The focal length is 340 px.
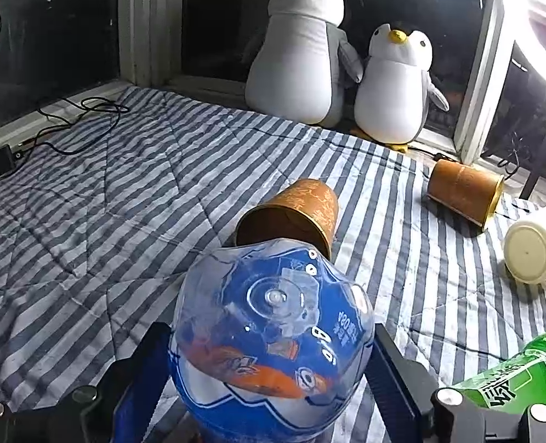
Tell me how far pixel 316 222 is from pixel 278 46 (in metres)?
0.406

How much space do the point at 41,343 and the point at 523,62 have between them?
0.752 meters

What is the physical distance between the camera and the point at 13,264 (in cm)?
24.9

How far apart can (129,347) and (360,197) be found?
0.974ft

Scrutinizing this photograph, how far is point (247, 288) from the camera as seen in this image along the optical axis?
0.098 metres

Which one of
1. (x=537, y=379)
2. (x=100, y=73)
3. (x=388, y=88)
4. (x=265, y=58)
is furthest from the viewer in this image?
(x=100, y=73)

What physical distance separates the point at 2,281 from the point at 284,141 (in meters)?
0.409

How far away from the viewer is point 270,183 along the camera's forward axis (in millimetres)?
398

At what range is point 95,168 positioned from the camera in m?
0.397

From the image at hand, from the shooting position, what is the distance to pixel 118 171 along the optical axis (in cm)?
39.1

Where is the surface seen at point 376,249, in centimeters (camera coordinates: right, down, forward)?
(10.1, 2.6, 31.7)

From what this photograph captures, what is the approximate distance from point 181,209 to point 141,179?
83 millimetres

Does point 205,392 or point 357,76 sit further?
point 357,76

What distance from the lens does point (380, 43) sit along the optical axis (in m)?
0.476

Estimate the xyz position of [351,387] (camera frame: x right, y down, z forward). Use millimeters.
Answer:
(23, 48, 88)

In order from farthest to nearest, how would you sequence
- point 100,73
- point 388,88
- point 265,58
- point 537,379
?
point 100,73
point 265,58
point 388,88
point 537,379

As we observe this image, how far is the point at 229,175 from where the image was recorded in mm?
401

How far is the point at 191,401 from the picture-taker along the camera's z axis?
86 millimetres

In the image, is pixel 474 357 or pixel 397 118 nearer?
pixel 474 357

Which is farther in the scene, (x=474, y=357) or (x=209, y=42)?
(x=209, y=42)

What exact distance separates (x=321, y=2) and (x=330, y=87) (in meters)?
0.149

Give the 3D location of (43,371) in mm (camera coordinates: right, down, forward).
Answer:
(-158, 101, 176)

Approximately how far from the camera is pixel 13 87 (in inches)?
18.71
